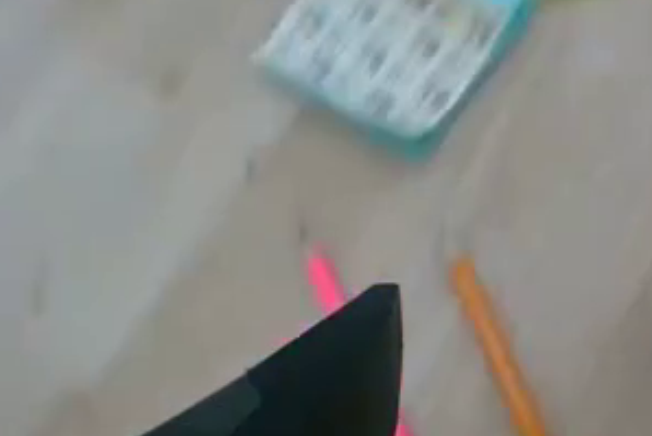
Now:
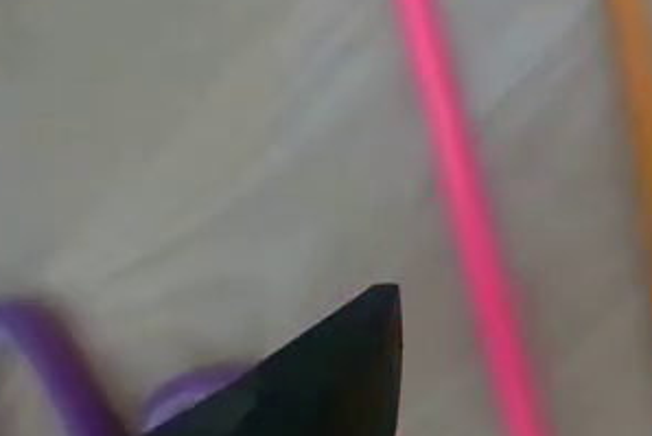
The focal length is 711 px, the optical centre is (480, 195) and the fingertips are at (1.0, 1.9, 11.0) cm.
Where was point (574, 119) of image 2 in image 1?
[463, 390]
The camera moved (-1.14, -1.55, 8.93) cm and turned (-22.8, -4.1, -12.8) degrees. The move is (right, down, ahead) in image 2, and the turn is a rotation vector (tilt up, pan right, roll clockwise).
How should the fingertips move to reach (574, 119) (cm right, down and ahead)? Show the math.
Same point in image 1: (463, 390)
Lens distortion: small
Corrected for the turn = (463, 390) rotated by (22.8, 4.1, 12.8) degrees = (504, 101)
Shift in x = 504 - 574 = -70 px
Pixels from centre = 504 - 480 = 24 px
Depth = (focal length * move right - pixels from centre * move ahead) / shift = (711 * (-1.14) - 24 * 8.93) / (-70) = (-810.54 - 214.32) / (-70) = -1024.86 / (-70) = 14.6 cm
Right of the camera = (x - centre x) * depth / focal length = (574 - 480) * 14.6 / 711 = 1.9 cm
Down from the camera = (y - centre y) * depth / focal length = (119 - 195) * 14.6 / 711 = -1.6 cm
Offset = (right, down, depth) - fingertips = (1.9, -1.6, 14.6) - (1.0, 1.9, 11.0) = (0.9, -3.5, 3.6) cm
Is that point where the fingertips would close? no
